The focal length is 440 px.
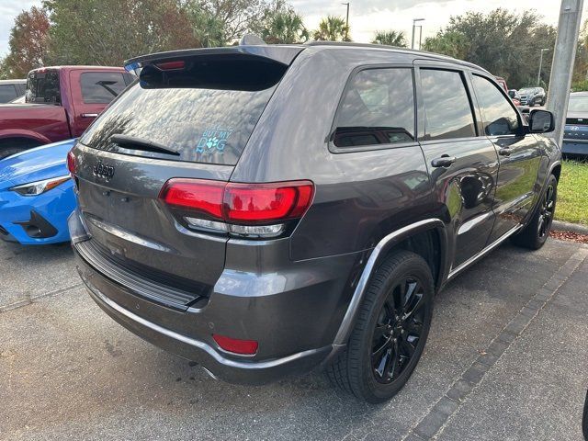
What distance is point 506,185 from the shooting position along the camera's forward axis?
3363mm

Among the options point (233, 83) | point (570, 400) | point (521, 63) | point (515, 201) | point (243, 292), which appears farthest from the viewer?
point (521, 63)

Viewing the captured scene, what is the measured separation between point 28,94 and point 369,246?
6.87 metres

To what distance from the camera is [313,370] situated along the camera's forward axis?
1998mm

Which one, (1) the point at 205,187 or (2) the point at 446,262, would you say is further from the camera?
(2) the point at 446,262

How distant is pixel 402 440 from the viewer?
6.99 feet

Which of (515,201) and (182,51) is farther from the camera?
(515,201)

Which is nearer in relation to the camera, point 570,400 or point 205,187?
point 205,187

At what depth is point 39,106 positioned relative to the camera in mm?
5914

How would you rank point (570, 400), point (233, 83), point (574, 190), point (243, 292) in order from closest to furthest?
point (243, 292), point (233, 83), point (570, 400), point (574, 190)

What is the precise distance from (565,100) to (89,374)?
6.48 metres

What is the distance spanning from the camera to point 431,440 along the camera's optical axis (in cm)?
213

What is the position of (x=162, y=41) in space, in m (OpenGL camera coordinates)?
(-6.32, 8.56, -21.23)

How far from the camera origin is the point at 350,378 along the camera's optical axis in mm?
2158

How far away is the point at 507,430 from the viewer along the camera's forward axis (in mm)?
2199

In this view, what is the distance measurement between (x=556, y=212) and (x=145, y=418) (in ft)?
17.5

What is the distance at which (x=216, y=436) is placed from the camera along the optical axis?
7.08ft

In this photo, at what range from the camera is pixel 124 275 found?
7.13ft

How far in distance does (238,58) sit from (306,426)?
1.81m

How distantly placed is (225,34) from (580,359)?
28.3 meters

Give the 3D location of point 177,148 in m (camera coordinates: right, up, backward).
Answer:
(-0.50, 0.31, -1.92)

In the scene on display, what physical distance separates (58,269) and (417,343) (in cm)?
328

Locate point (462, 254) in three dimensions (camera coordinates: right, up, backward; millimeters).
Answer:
(1136, -226, -2986)
